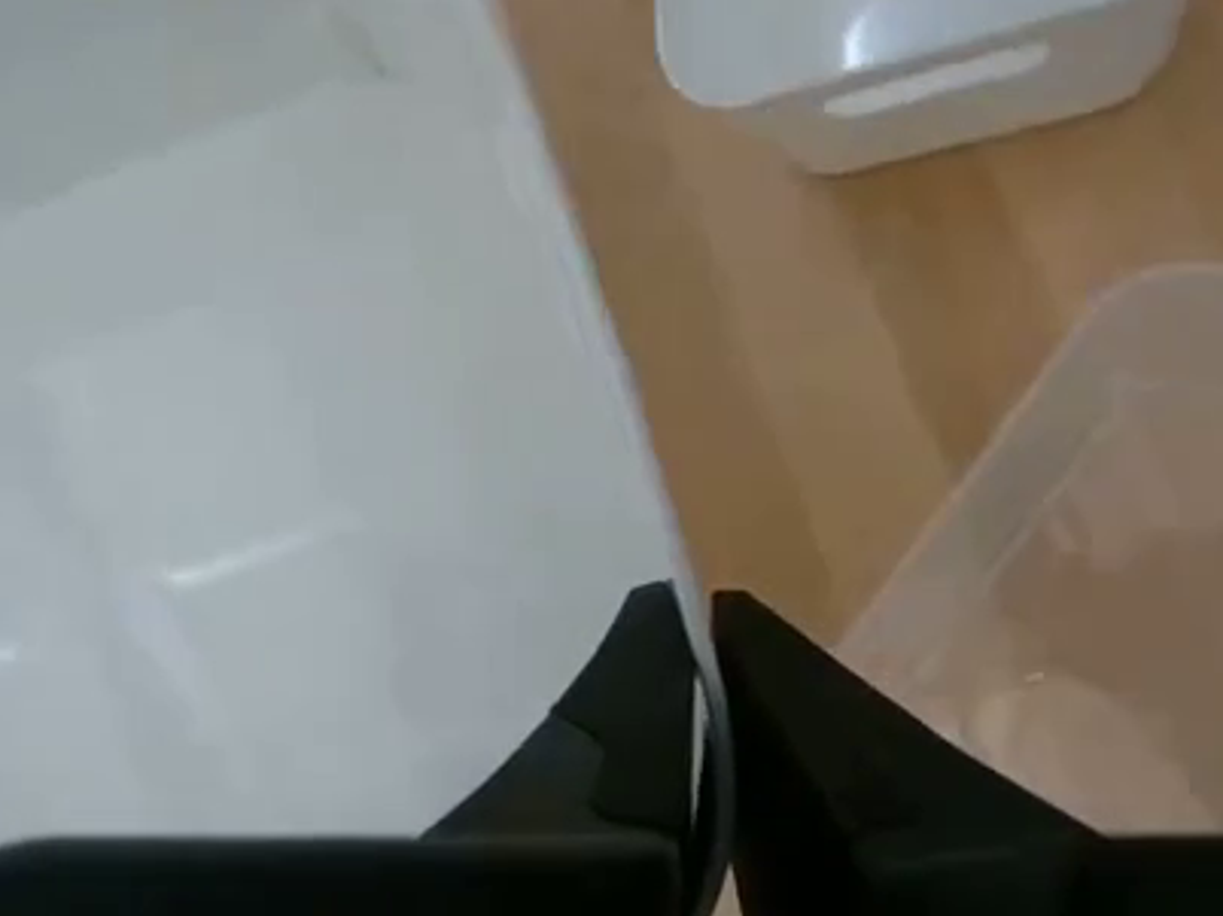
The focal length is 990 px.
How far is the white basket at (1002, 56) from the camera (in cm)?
27.1
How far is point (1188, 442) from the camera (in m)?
0.280
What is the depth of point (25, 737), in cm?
22.9
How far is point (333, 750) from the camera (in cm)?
21.2
